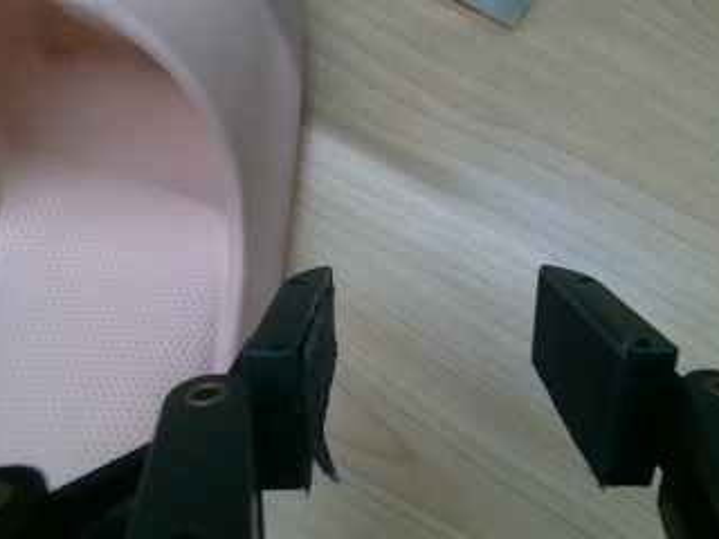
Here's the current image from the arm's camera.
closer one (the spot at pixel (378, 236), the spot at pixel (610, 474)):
The spot at pixel (610, 474).
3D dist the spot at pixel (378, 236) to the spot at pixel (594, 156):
3.6 in.
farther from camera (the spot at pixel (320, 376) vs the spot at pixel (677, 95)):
The spot at pixel (677, 95).
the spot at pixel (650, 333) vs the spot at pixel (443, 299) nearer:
The spot at pixel (650, 333).
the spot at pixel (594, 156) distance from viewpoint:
7.4 in.
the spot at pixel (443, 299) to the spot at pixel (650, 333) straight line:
4.1 in.
